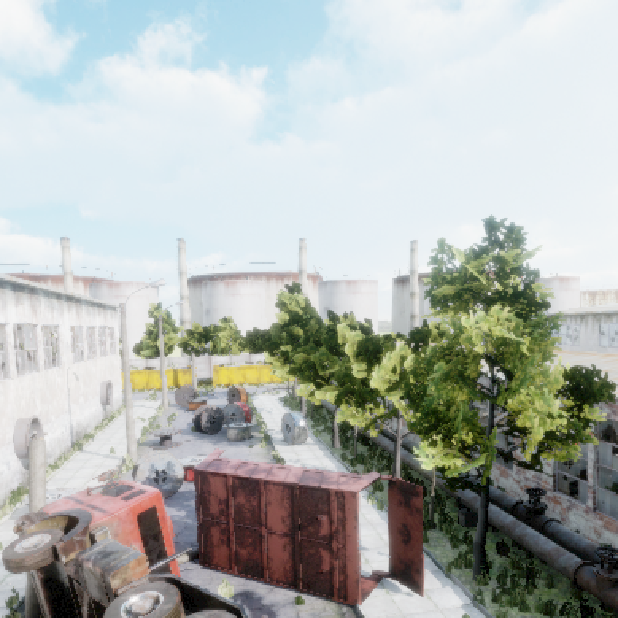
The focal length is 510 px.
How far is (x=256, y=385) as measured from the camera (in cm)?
6555

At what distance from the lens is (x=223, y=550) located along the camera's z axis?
1457 centimetres

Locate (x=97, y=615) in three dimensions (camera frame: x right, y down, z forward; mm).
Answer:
(-4373, 6365, 9767)

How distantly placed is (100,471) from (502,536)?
20630mm

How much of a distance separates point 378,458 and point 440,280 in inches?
598

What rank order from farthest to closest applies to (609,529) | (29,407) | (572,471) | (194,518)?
(29,407), (572,471), (194,518), (609,529)

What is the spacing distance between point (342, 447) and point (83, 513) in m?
19.8

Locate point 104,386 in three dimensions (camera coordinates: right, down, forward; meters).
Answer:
(-16.62, 6.59, 41.01)

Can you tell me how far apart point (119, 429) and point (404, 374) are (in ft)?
90.3

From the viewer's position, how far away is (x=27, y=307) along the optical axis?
2662 cm

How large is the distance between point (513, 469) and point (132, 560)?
1625cm

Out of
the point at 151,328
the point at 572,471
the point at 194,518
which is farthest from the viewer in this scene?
the point at 151,328

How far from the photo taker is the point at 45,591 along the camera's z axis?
10.9 m

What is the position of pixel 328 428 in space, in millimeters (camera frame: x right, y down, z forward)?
(1393, 8795, 35805)

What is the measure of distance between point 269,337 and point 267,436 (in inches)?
409

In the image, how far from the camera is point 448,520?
16.9m

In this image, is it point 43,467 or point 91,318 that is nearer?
point 43,467

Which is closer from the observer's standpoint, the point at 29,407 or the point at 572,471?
the point at 572,471

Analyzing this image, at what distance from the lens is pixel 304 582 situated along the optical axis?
1316cm

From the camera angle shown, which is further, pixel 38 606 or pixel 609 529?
pixel 609 529

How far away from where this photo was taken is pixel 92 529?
11322 mm

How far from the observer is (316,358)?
27.5m

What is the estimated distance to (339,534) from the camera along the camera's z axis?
12.7 meters
